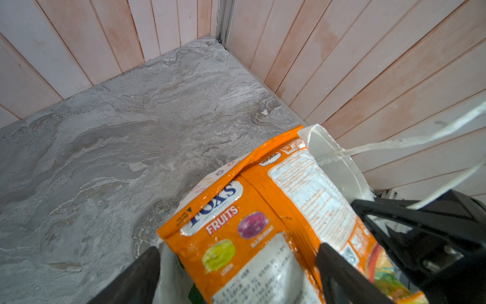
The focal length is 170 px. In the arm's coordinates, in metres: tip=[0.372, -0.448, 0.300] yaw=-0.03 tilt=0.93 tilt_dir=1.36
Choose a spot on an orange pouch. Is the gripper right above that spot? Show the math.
Orange pouch: at (247, 234)
Spot straight below the gripper: (239, 251)
Offset right in the image ≈ 0.005 m
Offset up in the image ≈ 0.008 m
Image right, in the arm's axes = (cos(yaw), sin(yaw)) = (cos(-0.03), sin(-0.03)) = (1.000, -0.030)
Image up, in the arm's axes = (-sin(yaw), cos(yaw)) = (0.030, 1.000)
Move = offset right × image right + offset up × image up = 0.005 × (1.000, -0.030) + 0.008 × (0.030, 1.000) = (0.005, 0.008) m
New position = tip + move = (0.372, -0.448) + (0.005, 0.008) = (0.377, -0.440) m
Distance to move = √(0.005² + 0.008²) = 0.009 m
Lined up (within 0.02 m)? 0.009 < 0.02, so yes
